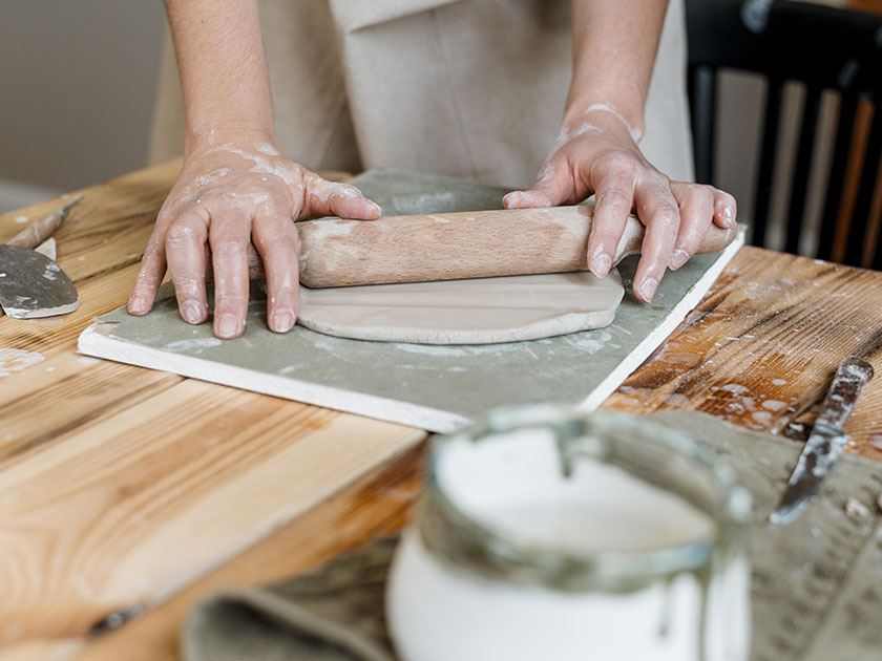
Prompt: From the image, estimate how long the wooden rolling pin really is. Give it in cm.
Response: 35.9 centimetres

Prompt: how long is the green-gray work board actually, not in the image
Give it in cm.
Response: 37.9 centimetres

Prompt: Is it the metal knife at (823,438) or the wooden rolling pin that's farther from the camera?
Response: the wooden rolling pin

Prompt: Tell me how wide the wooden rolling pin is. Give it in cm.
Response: 4.3 centimetres

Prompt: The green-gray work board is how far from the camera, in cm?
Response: 85.4 centimetres

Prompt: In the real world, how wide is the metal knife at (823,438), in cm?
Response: 2.1 centimetres

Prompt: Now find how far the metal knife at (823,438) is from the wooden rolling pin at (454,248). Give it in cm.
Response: 27.7 centimetres

